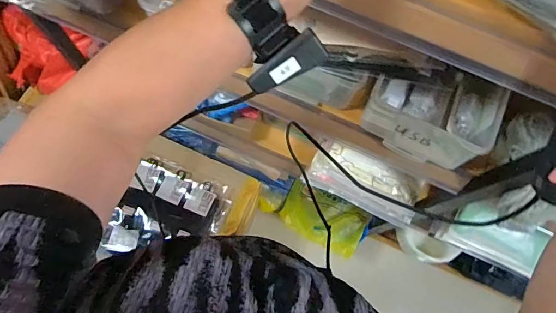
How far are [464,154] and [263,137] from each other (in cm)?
52.1

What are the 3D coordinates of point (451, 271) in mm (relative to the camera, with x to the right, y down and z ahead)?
(639, 424, 1459)

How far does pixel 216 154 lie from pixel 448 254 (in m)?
0.82

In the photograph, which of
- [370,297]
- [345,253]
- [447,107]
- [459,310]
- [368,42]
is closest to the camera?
[368,42]

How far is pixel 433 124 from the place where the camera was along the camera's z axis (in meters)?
0.62

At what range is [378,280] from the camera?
1.71 meters

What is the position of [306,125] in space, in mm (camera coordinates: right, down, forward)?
(71, -76, 980)

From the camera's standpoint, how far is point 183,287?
0.863 ft

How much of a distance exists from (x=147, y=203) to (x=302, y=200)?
498 millimetres

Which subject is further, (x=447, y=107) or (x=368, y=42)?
(x=447, y=107)

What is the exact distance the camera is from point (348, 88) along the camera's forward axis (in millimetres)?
633

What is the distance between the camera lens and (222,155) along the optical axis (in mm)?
1353

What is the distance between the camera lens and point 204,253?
29.8 cm

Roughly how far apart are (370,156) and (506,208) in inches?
13.21

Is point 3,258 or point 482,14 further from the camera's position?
point 482,14

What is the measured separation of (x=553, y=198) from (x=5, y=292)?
40.8 cm

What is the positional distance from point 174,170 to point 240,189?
19.4 cm

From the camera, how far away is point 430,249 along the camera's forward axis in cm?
130.8

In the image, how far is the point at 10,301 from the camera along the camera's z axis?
201 mm

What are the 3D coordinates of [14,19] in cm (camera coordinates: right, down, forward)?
(-68.4, -35.6, 103.1)

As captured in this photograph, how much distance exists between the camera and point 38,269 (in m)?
0.22

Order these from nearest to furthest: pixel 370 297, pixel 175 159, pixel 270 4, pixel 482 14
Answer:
pixel 270 4 < pixel 482 14 < pixel 175 159 < pixel 370 297

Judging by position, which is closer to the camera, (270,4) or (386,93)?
(270,4)
